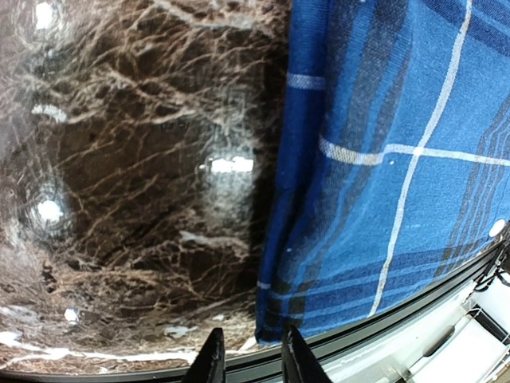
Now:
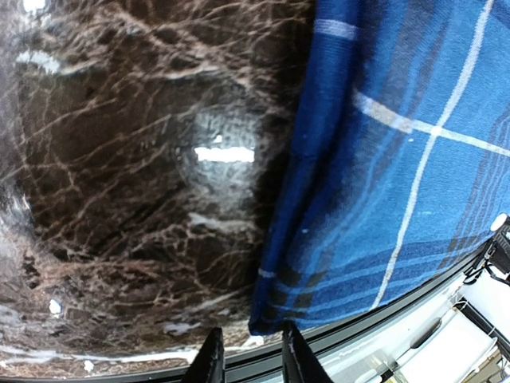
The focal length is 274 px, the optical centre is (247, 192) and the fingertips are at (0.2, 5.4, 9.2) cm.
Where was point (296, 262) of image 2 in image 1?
[285, 275]
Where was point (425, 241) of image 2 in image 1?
[417, 251]
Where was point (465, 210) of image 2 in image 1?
[457, 220]
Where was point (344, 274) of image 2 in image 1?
[334, 283]
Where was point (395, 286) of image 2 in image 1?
[391, 294]
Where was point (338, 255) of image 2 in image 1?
[324, 268]
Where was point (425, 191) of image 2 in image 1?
[412, 206]
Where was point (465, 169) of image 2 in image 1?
[454, 182]
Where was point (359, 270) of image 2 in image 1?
[350, 280]
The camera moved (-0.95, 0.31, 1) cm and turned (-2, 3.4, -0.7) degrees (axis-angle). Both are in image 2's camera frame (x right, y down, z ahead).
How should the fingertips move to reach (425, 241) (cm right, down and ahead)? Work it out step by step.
Match in image 1: (417, 251)
Lens distortion: too large to triangulate
Depth by eye ≈ 10.5 cm
Right of the camera ≈ 8.1 cm
Down from the camera ≈ 2.2 cm
Offset = (right, down, depth) − fingertips = (8.1, 2.2, 10.5) − (0.2, 5.4, 9.2) = (7.9, -3.2, 1.3) cm
Between the fingers? no
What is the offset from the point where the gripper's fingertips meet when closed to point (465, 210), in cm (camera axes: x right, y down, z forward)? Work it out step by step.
Match in image 1: (457, 220)
Lens distortion: too large to triangulate
Depth by eye ≈ 10.7 cm
Right of the camera ≈ 10.9 cm
Down from the camera ≈ 0.9 cm
Offset = (right, down, depth) − fingertips = (10.9, 0.9, 10.7) − (0.2, 5.4, 9.2) = (10.7, -4.5, 1.5) cm
Between the fingers? no
